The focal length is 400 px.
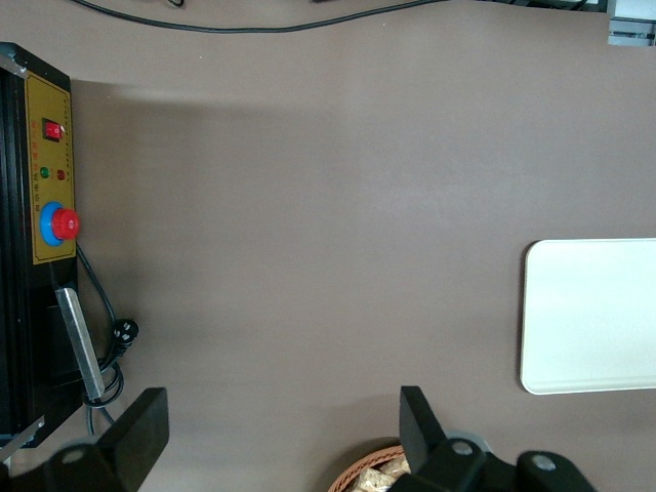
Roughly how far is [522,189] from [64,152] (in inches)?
25.64

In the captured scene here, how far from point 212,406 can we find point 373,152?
457 millimetres

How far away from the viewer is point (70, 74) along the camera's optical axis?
533mm

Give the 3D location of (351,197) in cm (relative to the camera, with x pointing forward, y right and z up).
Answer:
(59.4, 3.0, 8.1)

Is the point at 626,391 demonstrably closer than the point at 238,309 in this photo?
No

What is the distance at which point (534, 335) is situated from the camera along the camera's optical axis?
64.9 centimetres

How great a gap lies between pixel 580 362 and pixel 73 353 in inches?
30.19

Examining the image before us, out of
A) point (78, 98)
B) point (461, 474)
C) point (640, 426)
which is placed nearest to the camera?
point (461, 474)

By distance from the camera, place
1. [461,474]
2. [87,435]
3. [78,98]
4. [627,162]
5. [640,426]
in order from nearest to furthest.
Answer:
[461,474], [78,98], [87,435], [627,162], [640,426]

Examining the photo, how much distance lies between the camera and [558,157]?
62.4cm

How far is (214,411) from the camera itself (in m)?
0.610

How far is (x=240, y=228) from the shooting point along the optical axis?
22.90 inches

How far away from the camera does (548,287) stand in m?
0.642

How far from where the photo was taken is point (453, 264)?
62.5 centimetres

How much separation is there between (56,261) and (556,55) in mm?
766

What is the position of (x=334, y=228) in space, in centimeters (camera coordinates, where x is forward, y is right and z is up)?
(59.6, 0.6, 3.5)

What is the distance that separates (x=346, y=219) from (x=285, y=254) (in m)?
0.106

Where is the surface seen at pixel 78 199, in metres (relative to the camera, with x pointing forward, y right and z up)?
(0.547, -0.350, 0.072)

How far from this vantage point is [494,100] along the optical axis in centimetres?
60.2

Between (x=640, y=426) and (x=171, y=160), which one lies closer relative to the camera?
(x=171, y=160)

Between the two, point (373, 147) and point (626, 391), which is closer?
point (373, 147)

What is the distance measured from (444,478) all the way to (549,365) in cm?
68.1

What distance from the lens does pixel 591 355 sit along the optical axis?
0.666 meters
